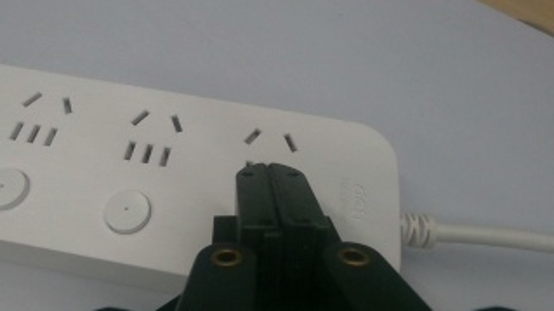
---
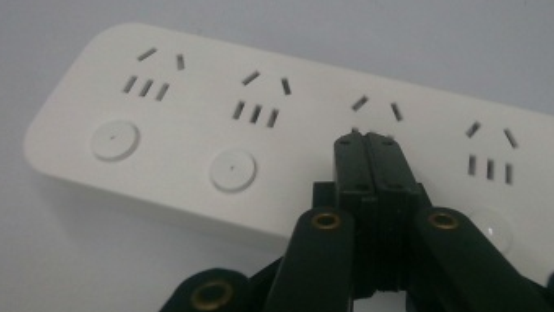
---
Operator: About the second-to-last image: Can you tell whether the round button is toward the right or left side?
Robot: left
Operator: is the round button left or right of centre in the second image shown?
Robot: left
